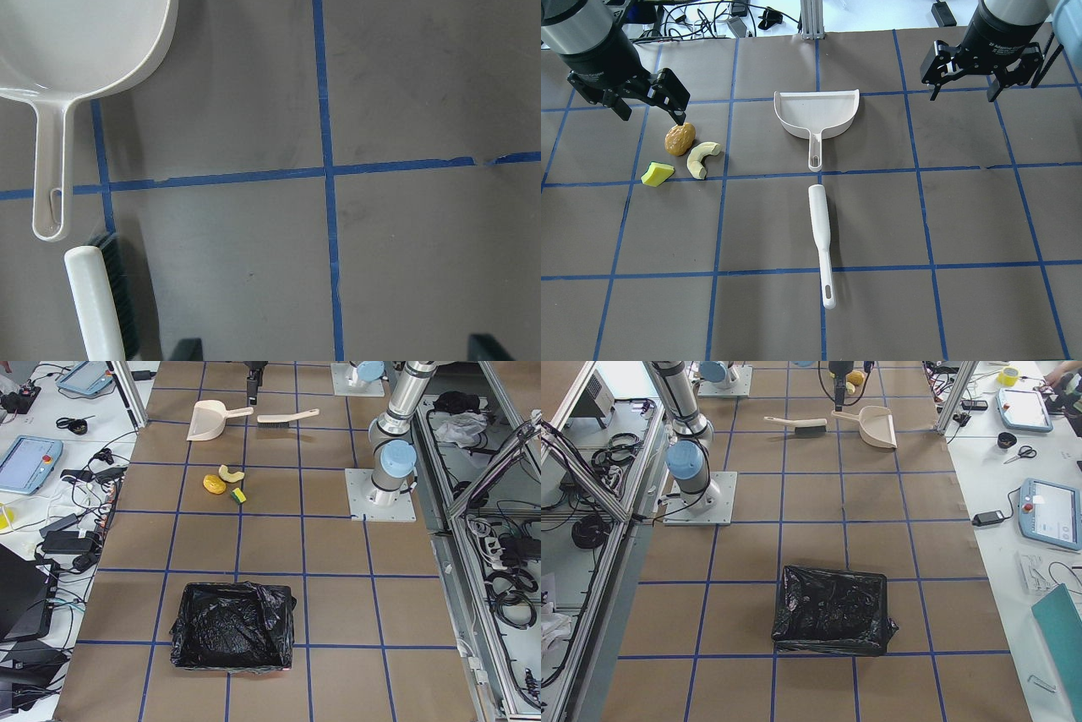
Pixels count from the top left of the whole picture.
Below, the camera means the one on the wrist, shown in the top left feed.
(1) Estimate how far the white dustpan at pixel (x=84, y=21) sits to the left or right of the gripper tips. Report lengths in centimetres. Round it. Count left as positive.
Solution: +24
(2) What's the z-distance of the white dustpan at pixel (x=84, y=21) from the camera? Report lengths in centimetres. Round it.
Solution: 45
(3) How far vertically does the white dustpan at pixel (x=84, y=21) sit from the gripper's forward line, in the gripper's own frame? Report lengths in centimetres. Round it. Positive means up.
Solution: +21
